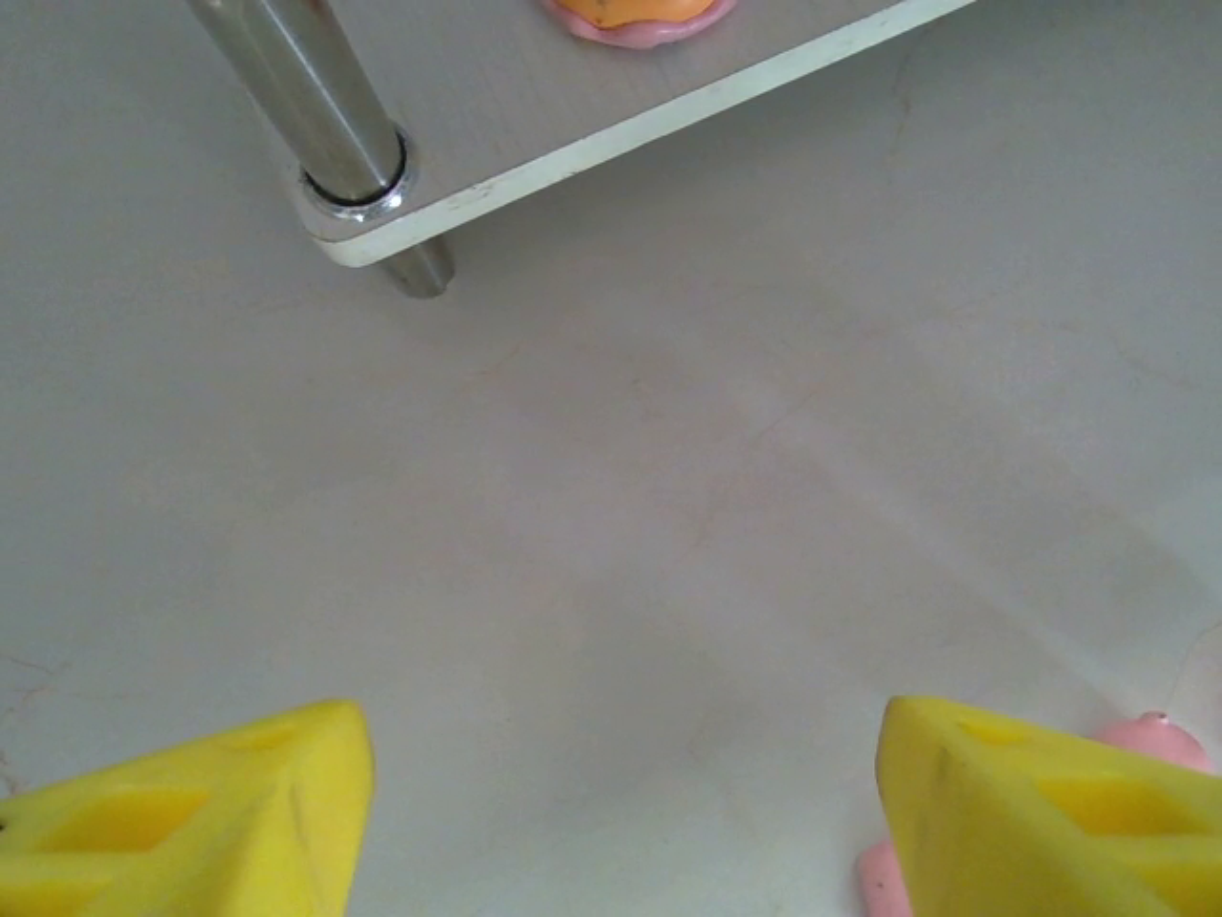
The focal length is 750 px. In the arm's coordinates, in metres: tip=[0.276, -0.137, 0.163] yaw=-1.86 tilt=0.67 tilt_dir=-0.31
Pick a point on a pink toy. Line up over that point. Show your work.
Pink toy: pixel (638, 37)
Going straight down, the gripper lands at: (618, 668)
Offset right in the image ≈ 0.009 m
Offset up in the image ≈ 0.164 m
Image right, in the arm's axes = (cos(yaw), sin(yaw)) = (cos(-1.86), sin(-1.86)) = (-0.285, -0.958)
Image up, in the arm's axes = (-sin(yaw), cos(yaw)) = (0.958, -0.285)
Move = offset right × image right + offset up × image up = 0.009 × (-0.285, -0.958) + 0.164 × (0.958, -0.285) = (0.155, -0.055) m
Target = tip + move = (0.276, -0.137) + (0.155, -0.055) = (0.431, -0.192) m
Length of the move = √(0.155² + (-0.055)²) = 0.164 m
Lined up before the move (within 0.02 m)? 0.164 ≥ 0.02, so no
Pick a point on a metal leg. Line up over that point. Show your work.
Metal leg: pixel (287, 46)
Going straight down, the gripper lands at: (618, 668)
Offset right in the image ≈ -0.063 m
Offset up in the image ≈ 0.123 m
Image right, in the arm's axes = (cos(yaw), sin(yaw)) = (cos(-1.86), sin(-1.86)) = (-0.285, -0.958)
Image up, in the arm's axes = (-sin(yaw), cos(yaw)) = (0.958, -0.285)
Move = offset right × image right + offset up × image up = -0.063 × (-0.285, -0.958) + 0.123 × (0.958, -0.285) = (0.136, 0.025) m
Target = tip + move = (0.276, -0.137) + (0.136, 0.025) = (0.412, -0.112) m
Length of the move = √(0.136² + 0.025²) = 0.138 m
Lined up before the move (within 0.02 m)? 0.138 ≥ 0.02, so no
